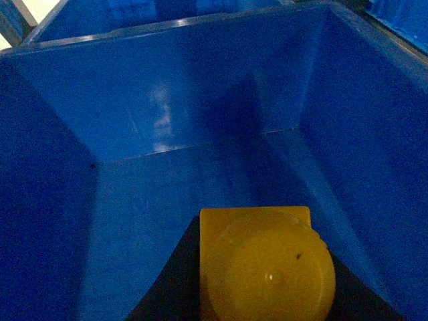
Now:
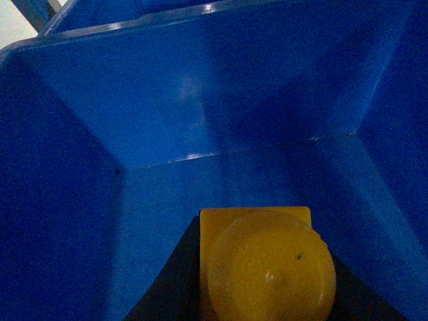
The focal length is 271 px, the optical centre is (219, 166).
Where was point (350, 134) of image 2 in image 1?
[292, 128]
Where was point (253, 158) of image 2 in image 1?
[214, 150]
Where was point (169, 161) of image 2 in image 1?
[139, 155]
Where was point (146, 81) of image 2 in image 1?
[121, 84]
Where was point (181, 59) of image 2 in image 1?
[150, 65]
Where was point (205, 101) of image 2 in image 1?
[171, 101]
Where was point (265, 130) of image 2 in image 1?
[223, 125]
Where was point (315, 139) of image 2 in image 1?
[265, 133]
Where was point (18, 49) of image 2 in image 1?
[6, 55]
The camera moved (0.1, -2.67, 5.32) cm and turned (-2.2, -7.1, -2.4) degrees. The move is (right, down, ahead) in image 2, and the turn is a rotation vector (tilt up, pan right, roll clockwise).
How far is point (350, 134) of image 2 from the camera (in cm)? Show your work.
In image 1: (292, 128)
Lens distortion: small
Corrected for the turn = (292, 128) rotated by (2.2, 7.1, 2.4) degrees = (332, 119)
Shift in x = 332 - 350 = -18 px
Pixels from centre = 332 - 219 = 113 px
Depth = (focal length · move right - pixels from centre · move ahead) / shift = (271 · 0.1 - 113 · 5.32) / (-18) = (27.1 - 601.16) / (-18) = -574.06 / (-18) = 31.9 cm
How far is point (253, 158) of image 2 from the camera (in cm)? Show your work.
In image 1: (214, 150)
Lens distortion: small
Corrected for the turn = (214, 150) rotated by (2.2, 7.1, 2.4) degrees = (249, 140)
Shift in y = 140 - 158 = -18 px
Pixels from centre = 140 - 166 = -26 px
Depth = (focal length · move down - pixels from centre · move ahead) / shift = (271 · (-2.67) - (-26) · 5.32) / (-18) = (-723.57 - (-138.32)) / (-18) = -585.25 / (-18) = 32.5 cm
